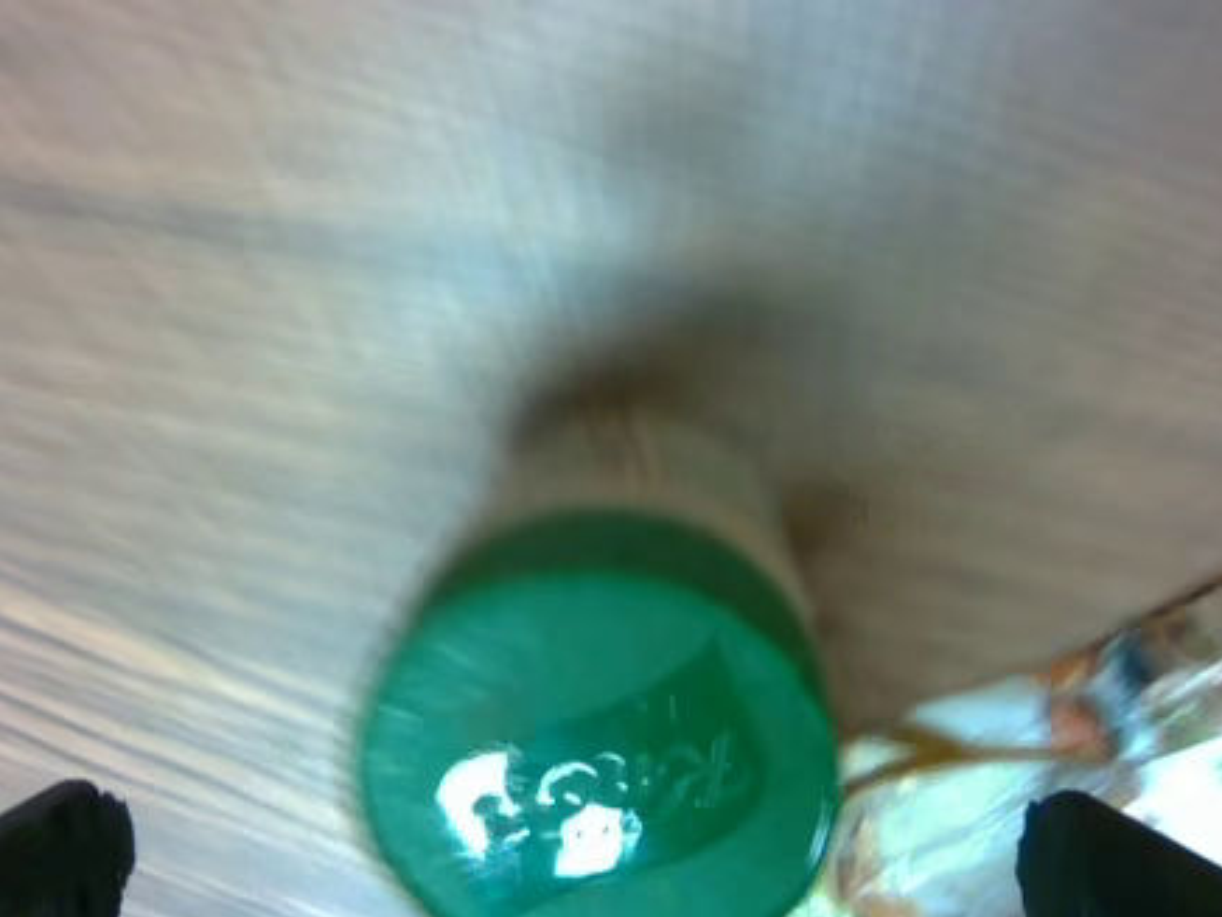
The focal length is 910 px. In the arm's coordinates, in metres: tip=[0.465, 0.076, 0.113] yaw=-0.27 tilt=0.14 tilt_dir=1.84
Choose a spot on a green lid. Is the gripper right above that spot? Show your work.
Green lid: at (598, 775)
Spot straight below the gripper: (607, 718)
Error right in the picture: about -0.002 m
Error up in the picture: about -0.009 m
Picture right, in the arm's axes = (cos(yaw), sin(yaw)) = (cos(-0.27), sin(-0.27)) = (0.964, -0.267)
Picture up, in the arm's axes = (-sin(yaw), cos(yaw)) = (0.267, 0.964)
Move = error right * picture right + error up * picture up = -0.002 * (0.964, -0.267) + (-0.009) * (0.267, 0.964) = (-0.004, -0.008) m
Goal = tip + move = (0.465, 0.076) + (-0.004, -0.008) = (0.461, 0.068) m
Length of the move = sqrt((-0.004)^2 + (-0.008)^2) = 0.009 m
Lined up (within 0.02 m)? 0.009 < 0.02, so yes
